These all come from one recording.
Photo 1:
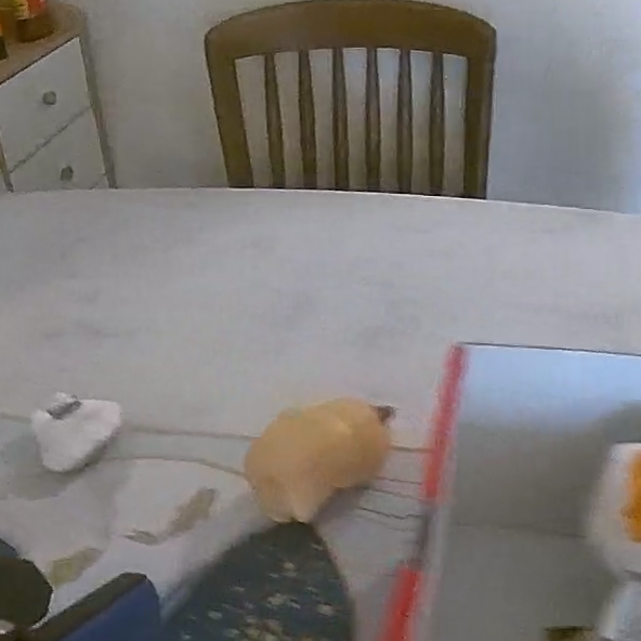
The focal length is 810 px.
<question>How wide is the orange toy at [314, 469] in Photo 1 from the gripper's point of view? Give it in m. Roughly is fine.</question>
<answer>0.05</answer>
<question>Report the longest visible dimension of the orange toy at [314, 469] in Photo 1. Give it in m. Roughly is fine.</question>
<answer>0.08</answer>
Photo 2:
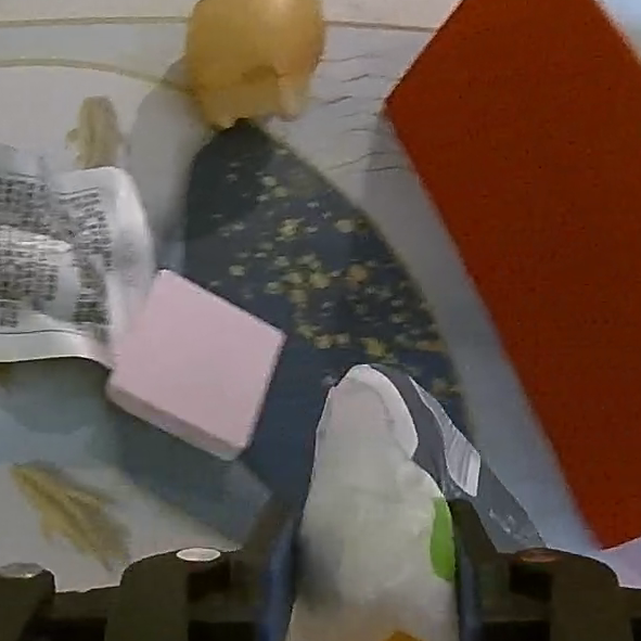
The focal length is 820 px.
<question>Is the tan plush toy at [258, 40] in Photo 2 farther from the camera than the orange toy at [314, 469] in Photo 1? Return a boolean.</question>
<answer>false</answer>
